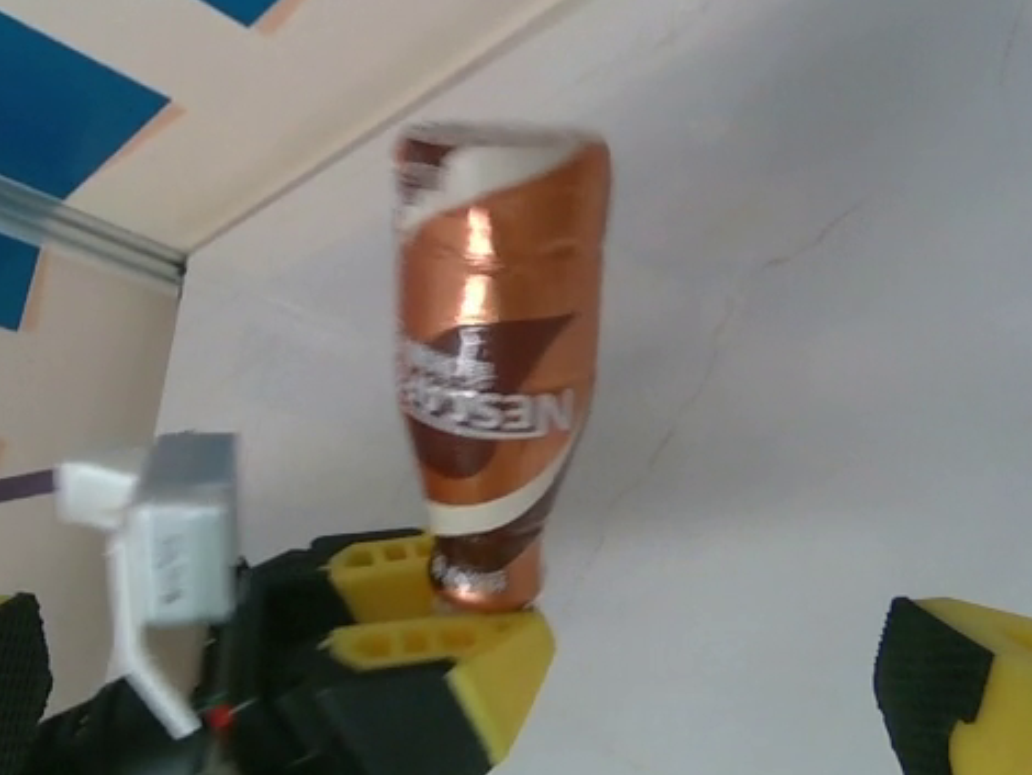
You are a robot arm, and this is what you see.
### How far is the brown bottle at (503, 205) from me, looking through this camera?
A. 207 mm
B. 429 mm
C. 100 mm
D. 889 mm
A. 207 mm

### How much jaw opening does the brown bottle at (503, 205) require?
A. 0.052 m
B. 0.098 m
A. 0.052 m

